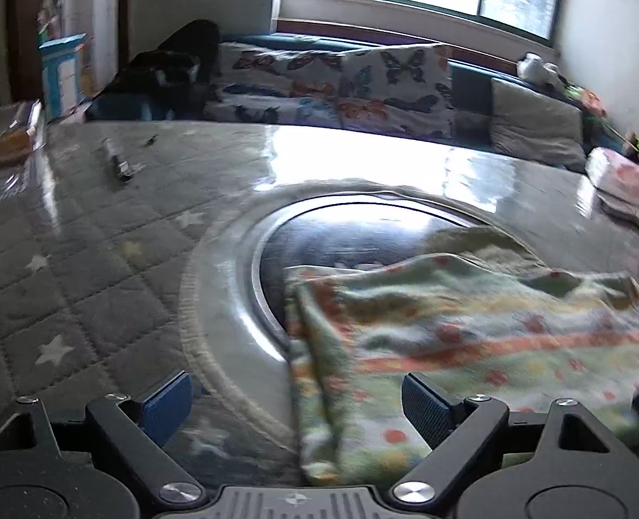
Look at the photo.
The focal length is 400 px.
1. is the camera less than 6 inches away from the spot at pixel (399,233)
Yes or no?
no
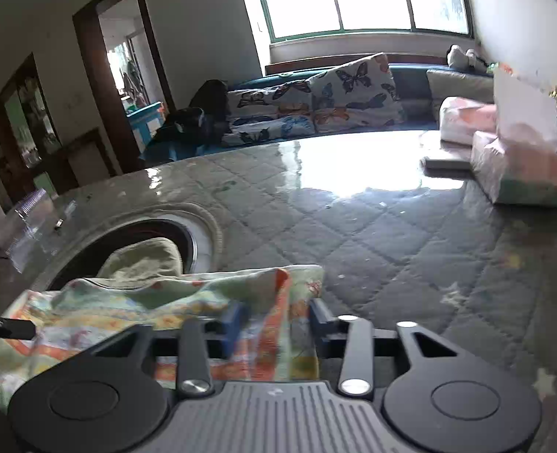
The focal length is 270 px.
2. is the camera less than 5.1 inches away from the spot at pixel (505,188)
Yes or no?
no
